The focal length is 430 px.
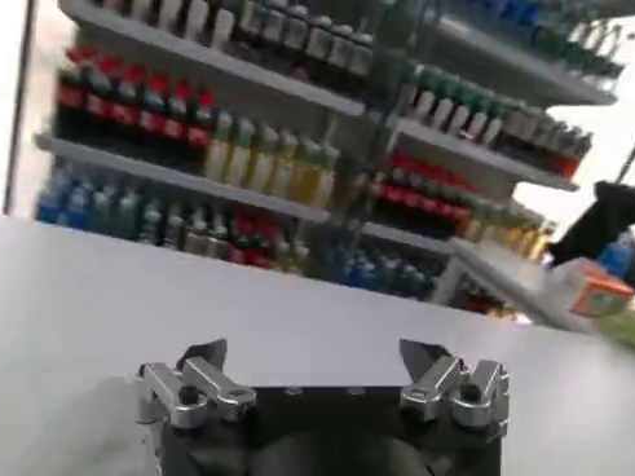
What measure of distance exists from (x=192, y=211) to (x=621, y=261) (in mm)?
1272

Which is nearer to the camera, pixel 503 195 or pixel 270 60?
pixel 270 60

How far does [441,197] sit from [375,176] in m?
0.383

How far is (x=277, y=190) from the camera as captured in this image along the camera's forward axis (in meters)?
1.367

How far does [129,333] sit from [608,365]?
791 mm

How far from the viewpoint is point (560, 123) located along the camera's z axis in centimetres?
164.3

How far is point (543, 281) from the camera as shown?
1272mm

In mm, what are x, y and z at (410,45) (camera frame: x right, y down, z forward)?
(259, -538, 1216)

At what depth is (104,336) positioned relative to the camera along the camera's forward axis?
361 millimetres

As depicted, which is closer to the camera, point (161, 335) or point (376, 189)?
point (161, 335)

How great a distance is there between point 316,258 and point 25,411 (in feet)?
4.132

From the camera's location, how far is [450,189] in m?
1.576

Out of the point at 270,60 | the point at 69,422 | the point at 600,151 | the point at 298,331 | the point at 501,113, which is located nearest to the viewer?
the point at 69,422

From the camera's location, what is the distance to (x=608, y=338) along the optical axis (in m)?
0.948

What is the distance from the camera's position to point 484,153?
1557 mm

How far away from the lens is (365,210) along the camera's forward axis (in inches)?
53.41

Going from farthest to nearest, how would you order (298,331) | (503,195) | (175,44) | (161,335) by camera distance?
1. (503,195)
2. (175,44)
3. (298,331)
4. (161,335)

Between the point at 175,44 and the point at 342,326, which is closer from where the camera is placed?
the point at 342,326

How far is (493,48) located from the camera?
145.7 centimetres

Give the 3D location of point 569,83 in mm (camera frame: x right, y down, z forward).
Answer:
(907, -558, 1596)

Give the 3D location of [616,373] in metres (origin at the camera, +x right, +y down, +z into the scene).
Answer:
(0.502, 0.228, 0.744)

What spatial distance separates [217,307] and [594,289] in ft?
3.103

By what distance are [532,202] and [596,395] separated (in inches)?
62.16
